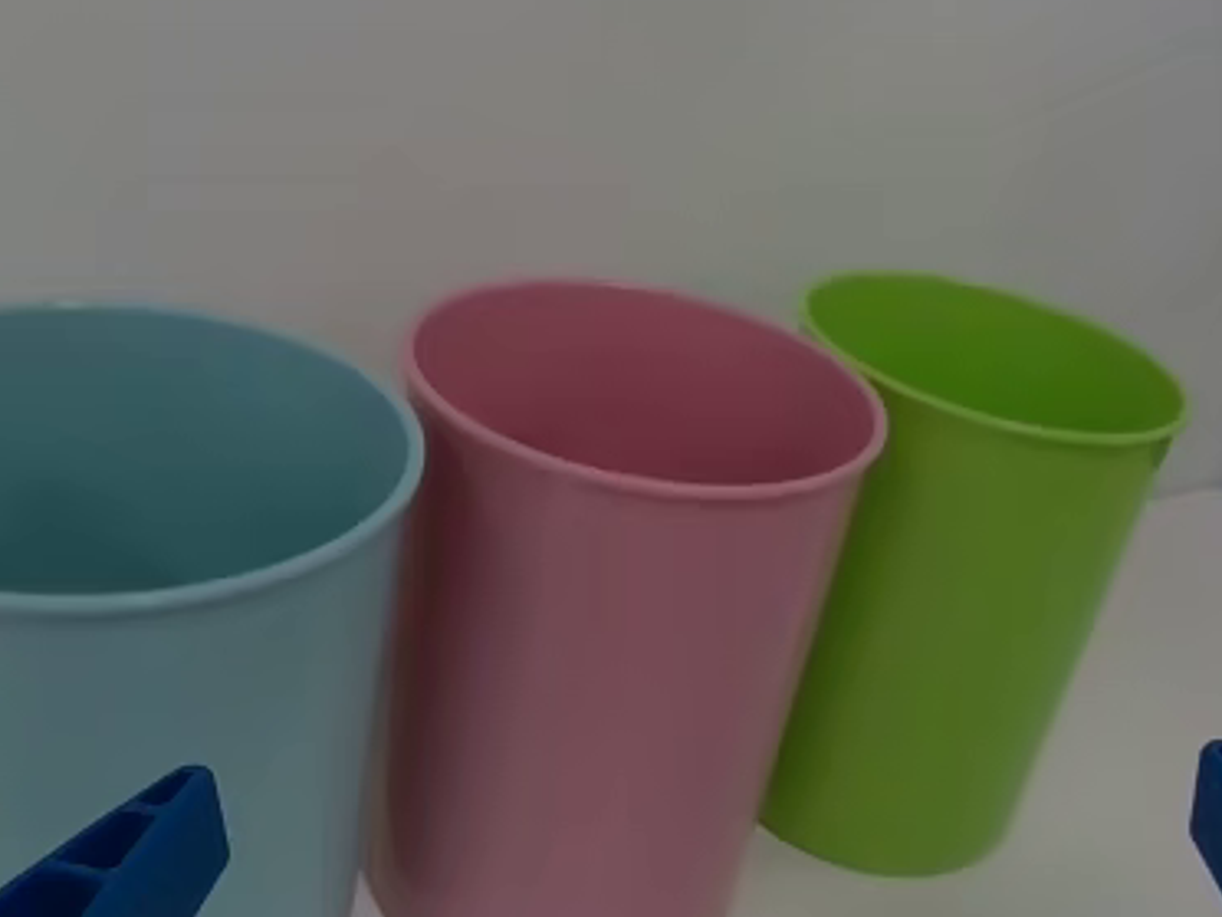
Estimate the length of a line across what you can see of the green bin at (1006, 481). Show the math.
Physical span ≈ 25.9 cm
Edges: (952, 865), (1000, 295)
Apparent span = √((1000 − 952)² + (865 − 295)²) = 572 px
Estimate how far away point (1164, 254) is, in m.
0.836
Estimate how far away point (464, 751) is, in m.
0.424
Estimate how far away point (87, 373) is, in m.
0.399
